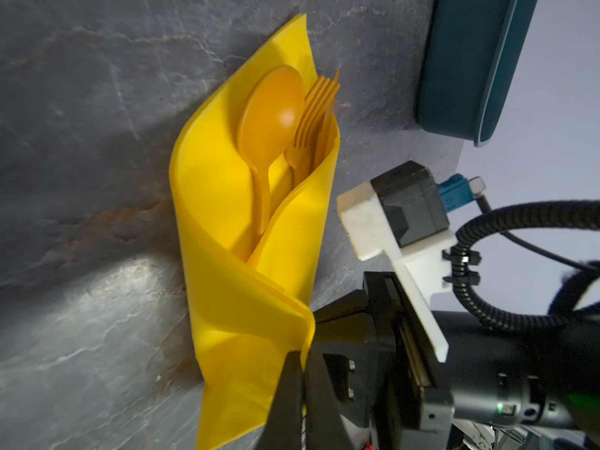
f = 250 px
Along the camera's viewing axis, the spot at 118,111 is 84 mm out.
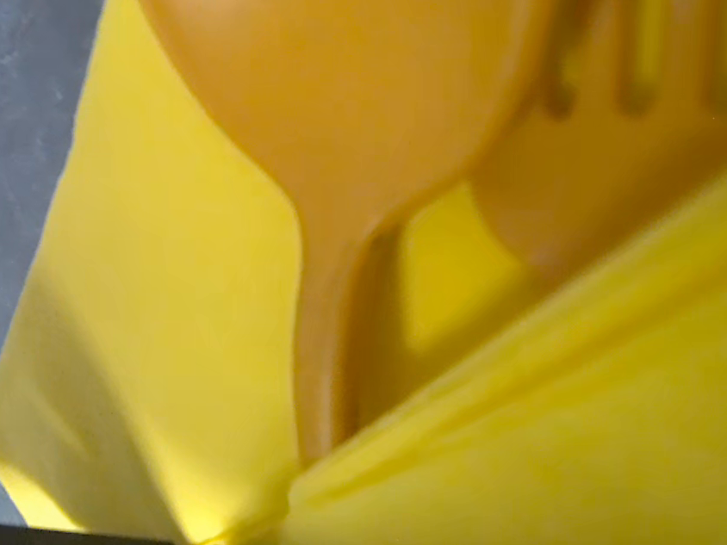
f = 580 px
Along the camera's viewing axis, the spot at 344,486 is 70 mm out.
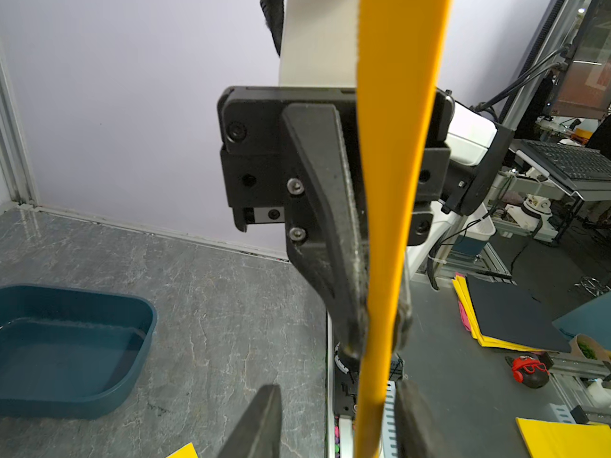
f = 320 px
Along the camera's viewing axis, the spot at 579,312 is 1241 mm out.
